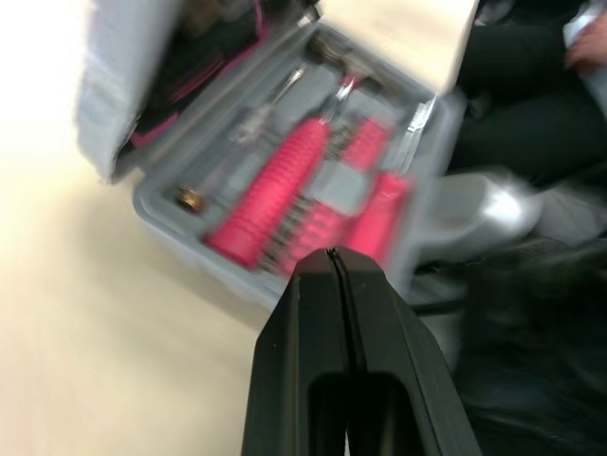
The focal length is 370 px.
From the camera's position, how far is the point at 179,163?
15.2cm

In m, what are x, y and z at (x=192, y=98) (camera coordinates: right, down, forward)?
(-0.051, -0.062, 0.175)

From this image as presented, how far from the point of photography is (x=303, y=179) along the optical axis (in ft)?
0.56

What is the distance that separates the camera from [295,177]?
0.546ft

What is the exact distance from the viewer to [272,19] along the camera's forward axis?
22.0cm

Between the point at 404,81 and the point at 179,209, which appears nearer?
the point at 179,209

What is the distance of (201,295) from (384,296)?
97mm

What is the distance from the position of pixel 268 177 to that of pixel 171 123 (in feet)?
0.16

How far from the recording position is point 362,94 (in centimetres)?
21.7

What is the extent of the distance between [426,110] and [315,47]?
0.261 ft

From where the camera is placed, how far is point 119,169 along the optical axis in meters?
0.15

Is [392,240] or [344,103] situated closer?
[392,240]

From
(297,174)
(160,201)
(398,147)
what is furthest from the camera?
(398,147)

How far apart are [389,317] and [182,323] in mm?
99

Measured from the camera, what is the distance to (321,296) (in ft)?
0.22

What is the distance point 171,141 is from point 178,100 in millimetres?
24

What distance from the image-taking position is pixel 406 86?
0.773ft

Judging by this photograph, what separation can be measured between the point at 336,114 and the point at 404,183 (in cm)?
5.3

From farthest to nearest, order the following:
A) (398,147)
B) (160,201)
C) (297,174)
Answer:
(398,147), (297,174), (160,201)

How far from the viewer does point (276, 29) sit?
0.722 feet

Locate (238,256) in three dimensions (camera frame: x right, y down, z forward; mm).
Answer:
(-24, 11, 143)

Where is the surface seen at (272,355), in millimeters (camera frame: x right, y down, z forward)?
(-5, 21, 60)
